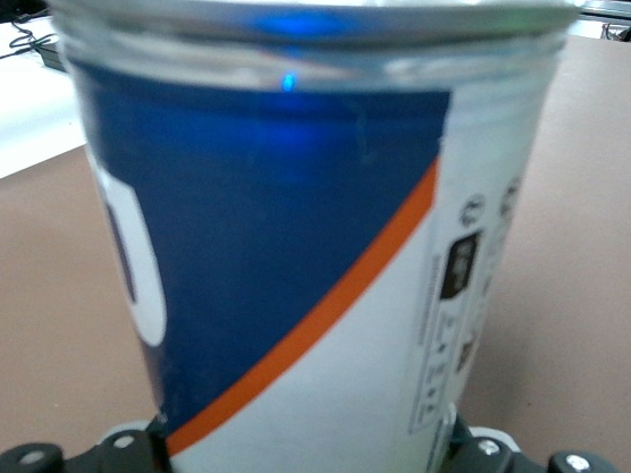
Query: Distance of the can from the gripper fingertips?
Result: 0.128 meters
